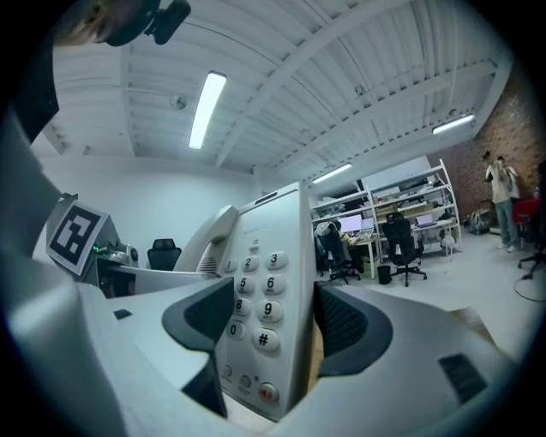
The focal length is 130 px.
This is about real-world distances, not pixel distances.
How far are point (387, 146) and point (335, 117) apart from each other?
1.90 meters

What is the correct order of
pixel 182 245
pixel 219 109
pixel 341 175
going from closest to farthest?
pixel 219 109, pixel 182 245, pixel 341 175

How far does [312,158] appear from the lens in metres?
3.06

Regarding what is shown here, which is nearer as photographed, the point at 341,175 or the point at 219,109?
the point at 219,109

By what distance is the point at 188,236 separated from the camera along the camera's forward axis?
1.97 metres

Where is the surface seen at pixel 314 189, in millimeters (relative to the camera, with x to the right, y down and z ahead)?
(1511, -1055, 4543)

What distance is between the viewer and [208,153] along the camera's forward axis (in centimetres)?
230.9

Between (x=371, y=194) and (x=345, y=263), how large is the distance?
191.5cm

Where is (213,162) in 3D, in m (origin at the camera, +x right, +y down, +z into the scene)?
(-1.336, -1.244, 2.581)

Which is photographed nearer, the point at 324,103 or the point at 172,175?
the point at 324,103

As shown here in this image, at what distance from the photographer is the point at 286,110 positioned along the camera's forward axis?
1598 mm

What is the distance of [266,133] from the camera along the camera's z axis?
2.07m

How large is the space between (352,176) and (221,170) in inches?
142.19

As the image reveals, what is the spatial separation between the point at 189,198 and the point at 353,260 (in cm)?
310.6

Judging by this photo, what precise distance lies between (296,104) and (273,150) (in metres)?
1.15

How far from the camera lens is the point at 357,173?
3260mm

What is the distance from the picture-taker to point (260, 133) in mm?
2041

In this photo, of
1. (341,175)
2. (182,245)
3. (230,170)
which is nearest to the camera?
(182,245)

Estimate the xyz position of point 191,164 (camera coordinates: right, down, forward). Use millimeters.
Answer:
(-1619, -1076, 2201)

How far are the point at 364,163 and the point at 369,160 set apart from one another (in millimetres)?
166

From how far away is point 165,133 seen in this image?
149.0 cm

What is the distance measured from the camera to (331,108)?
1555 millimetres

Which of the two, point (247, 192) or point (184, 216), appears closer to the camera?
point (184, 216)
